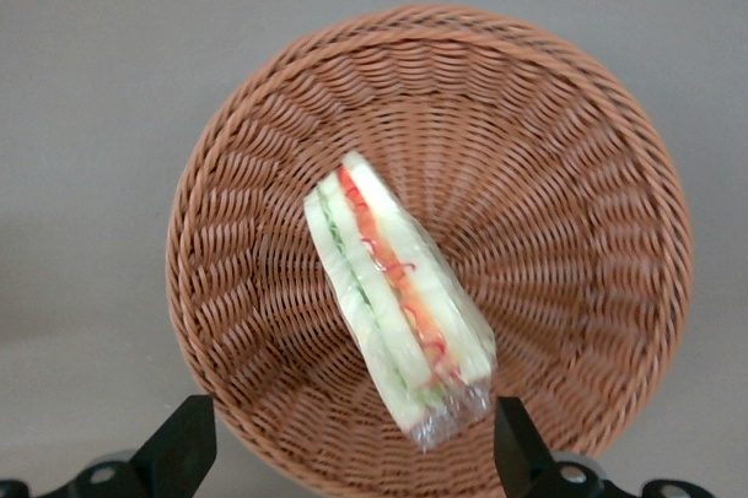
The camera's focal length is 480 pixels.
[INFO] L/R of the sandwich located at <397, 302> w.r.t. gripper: right
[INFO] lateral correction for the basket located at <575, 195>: right
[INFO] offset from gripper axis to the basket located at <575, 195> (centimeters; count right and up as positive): 13, 6
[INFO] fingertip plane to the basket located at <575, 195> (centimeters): 14
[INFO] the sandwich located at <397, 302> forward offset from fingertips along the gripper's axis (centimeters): 6
